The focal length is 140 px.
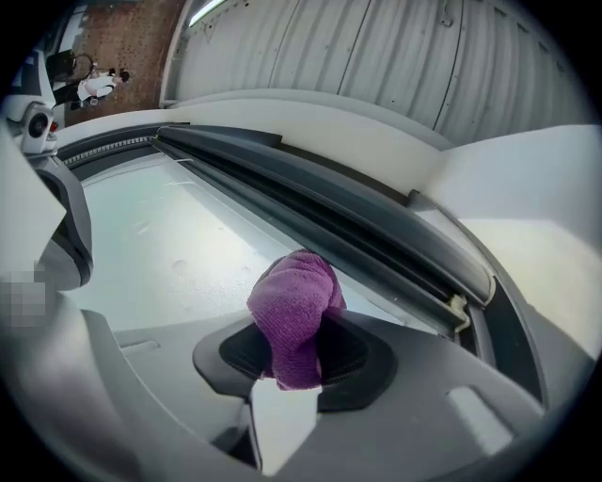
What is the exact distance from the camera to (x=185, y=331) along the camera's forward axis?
0.09 m

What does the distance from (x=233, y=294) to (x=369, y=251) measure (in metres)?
0.13

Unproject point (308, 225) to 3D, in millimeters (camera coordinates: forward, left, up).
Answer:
(120, -9, 9)

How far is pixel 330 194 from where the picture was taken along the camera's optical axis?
0.424 feet

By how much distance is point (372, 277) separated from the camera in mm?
106

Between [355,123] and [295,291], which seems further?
[355,123]

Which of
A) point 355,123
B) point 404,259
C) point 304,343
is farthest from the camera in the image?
point 355,123

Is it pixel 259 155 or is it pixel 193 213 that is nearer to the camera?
pixel 259 155

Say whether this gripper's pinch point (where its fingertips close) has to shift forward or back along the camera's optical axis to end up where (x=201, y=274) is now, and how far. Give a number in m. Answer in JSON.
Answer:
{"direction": "forward", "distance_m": 0.029}

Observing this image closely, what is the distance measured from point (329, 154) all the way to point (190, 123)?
212.0cm

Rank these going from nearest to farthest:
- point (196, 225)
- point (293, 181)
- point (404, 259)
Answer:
point (404, 259), point (293, 181), point (196, 225)

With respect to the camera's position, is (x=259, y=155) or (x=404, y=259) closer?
(x=404, y=259)

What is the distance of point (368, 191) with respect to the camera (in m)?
0.13

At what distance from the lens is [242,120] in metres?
0.99

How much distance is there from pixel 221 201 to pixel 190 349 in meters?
0.23

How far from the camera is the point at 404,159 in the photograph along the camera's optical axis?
1.893 ft

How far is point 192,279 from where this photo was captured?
12.7 cm

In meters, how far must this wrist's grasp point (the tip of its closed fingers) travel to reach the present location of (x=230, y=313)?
0.06

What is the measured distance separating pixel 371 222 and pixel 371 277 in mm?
46

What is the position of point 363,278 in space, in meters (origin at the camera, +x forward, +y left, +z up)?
(0.110, -0.054, -0.035)

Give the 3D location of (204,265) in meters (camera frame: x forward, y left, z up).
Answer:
(0.145, 0.108, -0.034)

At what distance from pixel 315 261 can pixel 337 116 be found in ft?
3.02

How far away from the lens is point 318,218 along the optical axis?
0.13 metres

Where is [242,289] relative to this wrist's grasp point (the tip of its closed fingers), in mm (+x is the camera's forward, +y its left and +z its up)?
(32, 52, -3)

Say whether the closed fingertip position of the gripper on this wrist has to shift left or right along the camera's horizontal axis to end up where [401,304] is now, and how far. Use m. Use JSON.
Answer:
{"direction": "right", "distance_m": 0.089}

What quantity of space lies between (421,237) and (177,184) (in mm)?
429

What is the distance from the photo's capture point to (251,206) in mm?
141
